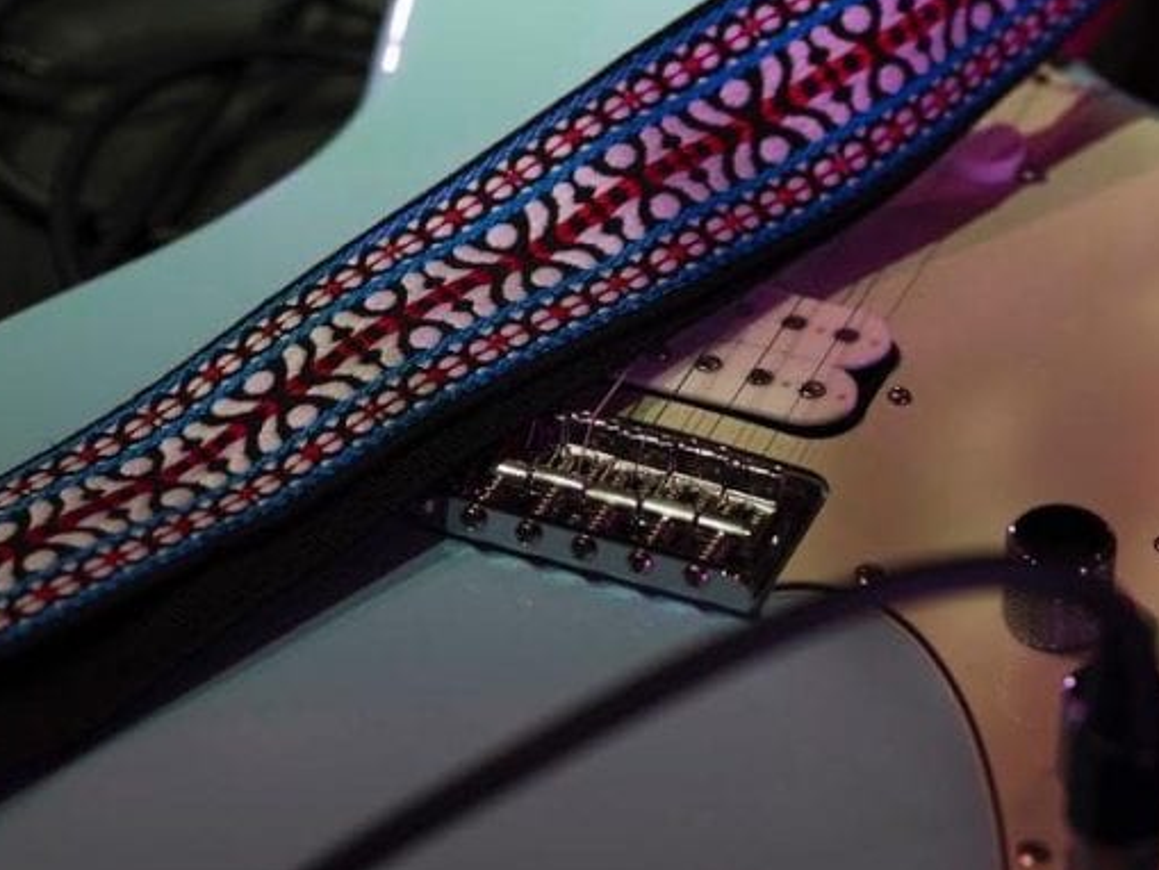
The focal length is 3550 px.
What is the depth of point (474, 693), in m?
0.645
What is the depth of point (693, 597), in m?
0.667
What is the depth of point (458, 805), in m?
0.618
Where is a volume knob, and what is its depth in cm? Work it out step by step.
Pixel: (1057, 559)
Edge pixels: (1048, 647), (1066, 506)
Apparent size = sqrt((1066 - 1048)**2 + (647 - 506)**2) = 142 px
Real size ~ 2.7 cm
Depth = focal length * real size / apparent size = 3550 * 2.7 / 142 = 67.5 cm
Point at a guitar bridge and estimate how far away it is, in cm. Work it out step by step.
Pixel: (640, 506)
Edge pixels: (431, 506), (804, 529)
Apparent size = sqrt((804 - 431)**2 + (529 - 506)**2) = 374 px
Real size ~ 7.1 cm
Depth = focal length * real size / apparent size = 3550 * 7.1 / 374 = 67.4 cm
